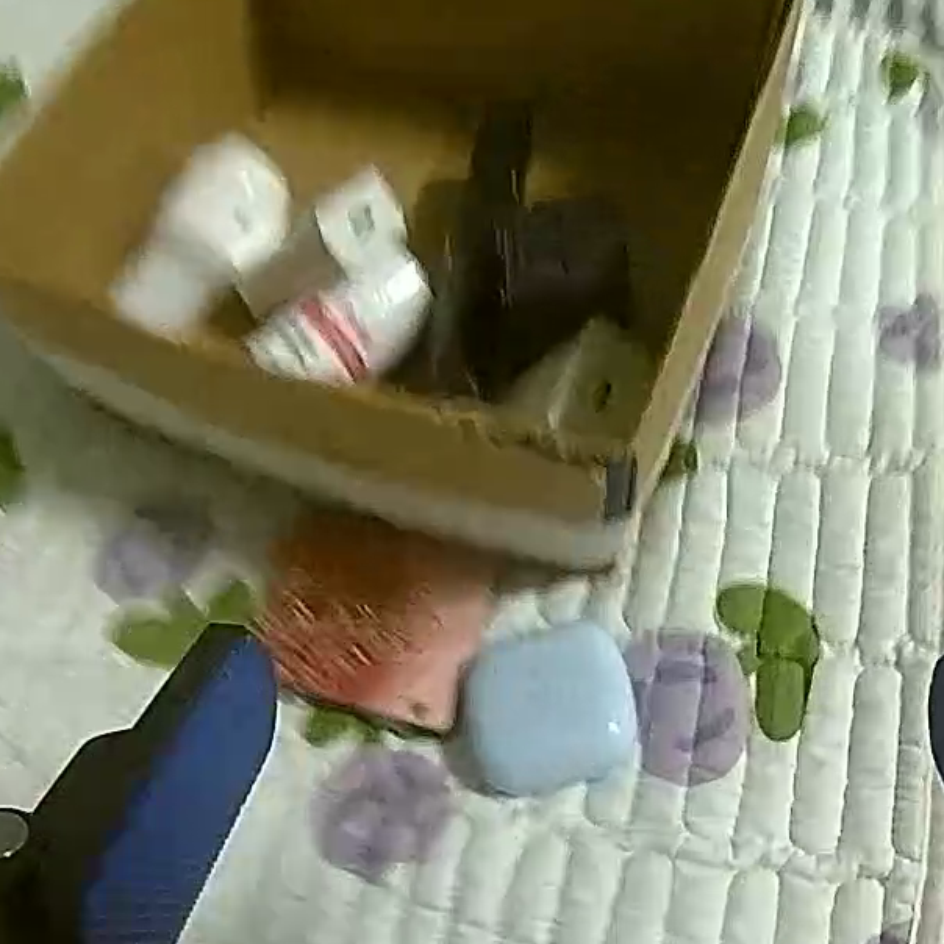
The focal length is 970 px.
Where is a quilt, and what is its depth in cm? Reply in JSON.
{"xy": [732, 908], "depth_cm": 23.3}
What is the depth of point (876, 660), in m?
0.270
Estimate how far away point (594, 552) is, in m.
0.287
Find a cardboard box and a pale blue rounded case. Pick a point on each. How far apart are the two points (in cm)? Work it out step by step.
Cardboard box: pixel (357, 432), depth: about 23.9 cm
Pale blue rounded case: pixel (543, 715), depth: about 26.0 cm
Gap in the image plane: about 9.3 cm
Depth gap = 26.0 - 23.9 = 2.1 cm
Straight-line distance = sqrt(gap in the image plane^2 + depth gap^2) = sqrt(9.3^2 + 2.1^2) = 9.5 cm
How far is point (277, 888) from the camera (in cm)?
23.9
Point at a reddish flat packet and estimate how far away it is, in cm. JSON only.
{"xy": [372, 611], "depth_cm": 29.5}
